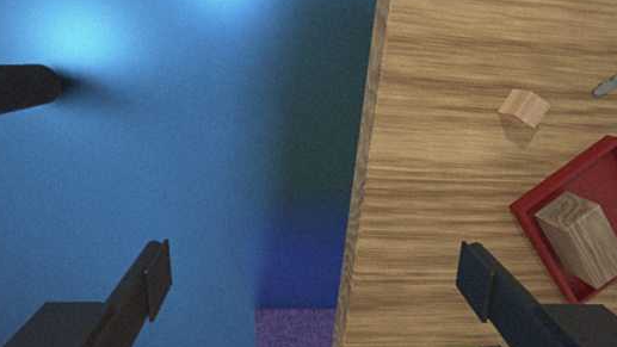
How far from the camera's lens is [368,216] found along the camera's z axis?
0.917ft

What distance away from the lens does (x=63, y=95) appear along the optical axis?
879mm

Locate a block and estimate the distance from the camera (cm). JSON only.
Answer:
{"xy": [582, 239], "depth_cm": 27.5}

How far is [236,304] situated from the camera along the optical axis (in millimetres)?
1103

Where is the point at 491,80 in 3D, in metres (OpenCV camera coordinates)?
(0.121, -0.062, 0.267)

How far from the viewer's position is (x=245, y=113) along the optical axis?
961mm

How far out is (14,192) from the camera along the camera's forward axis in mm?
919

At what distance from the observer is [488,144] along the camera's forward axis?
28.0 cm

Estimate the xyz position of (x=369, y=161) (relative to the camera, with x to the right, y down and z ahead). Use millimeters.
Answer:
(41, -8, 270)

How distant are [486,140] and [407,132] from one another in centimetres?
5.8

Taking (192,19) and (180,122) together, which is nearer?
(192,19)

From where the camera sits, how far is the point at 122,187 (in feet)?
3.15

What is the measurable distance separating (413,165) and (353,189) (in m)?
0.05

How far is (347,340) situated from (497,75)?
0.22 meters

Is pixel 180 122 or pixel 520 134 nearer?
pixel 520 134

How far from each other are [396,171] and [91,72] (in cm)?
85.0

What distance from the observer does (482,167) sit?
0.28 m

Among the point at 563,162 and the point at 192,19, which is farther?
the point at 192,19
